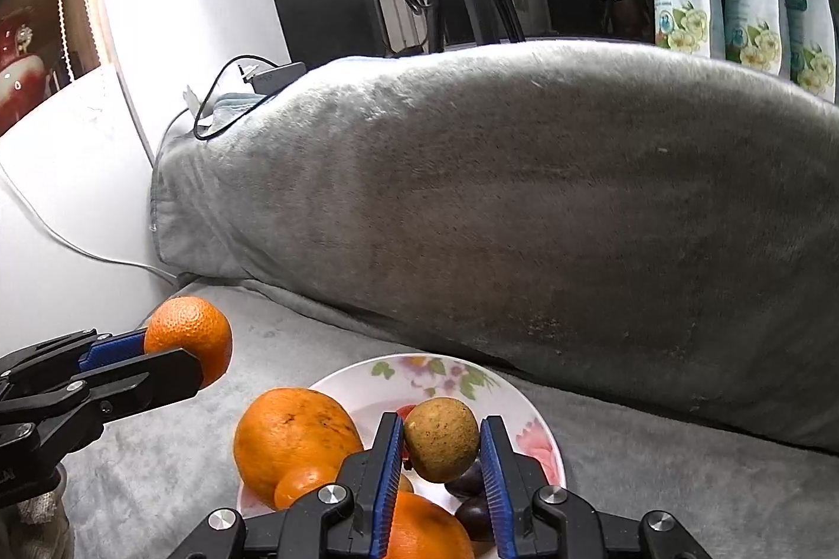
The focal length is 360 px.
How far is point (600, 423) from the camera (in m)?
0.20
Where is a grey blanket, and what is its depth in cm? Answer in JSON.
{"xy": [695, 473], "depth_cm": 15.8}
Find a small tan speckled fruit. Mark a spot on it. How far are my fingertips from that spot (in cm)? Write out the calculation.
Where the fingertips would meet: pixel (440, 433), depth ≈ 12.9 cm
Small tan speckled fruit: pixel (440, 425), depth ≈ 11.5 cm
Ahead = object depth - fingertip depth = 11.5 - 12.9 = -1.4 cm
Right of the fingertips ≈ 0.0 cm
Down from the fingertips ≈ -0.7 cm
Distance = sqrt(ahead^2 + right^2 + down^2) = sqrt((-1.4)^2 + 0.0^2 + (-0.7)^2) = 1.6 cm
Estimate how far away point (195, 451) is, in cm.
23.9
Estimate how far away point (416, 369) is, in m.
0.22
